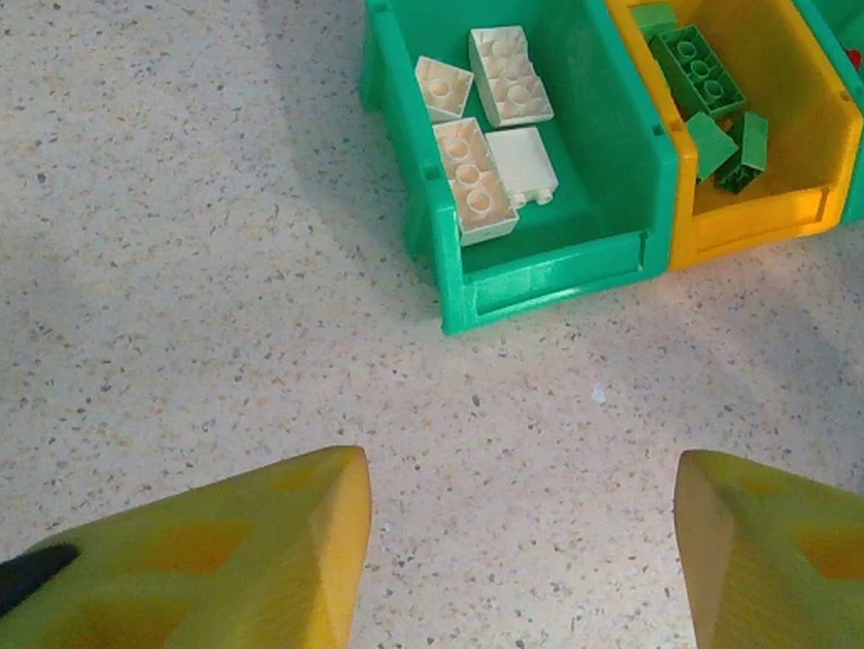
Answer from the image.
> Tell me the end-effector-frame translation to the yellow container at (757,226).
13 centimeters right, 8 centimeters down and 25 centimeters forward.
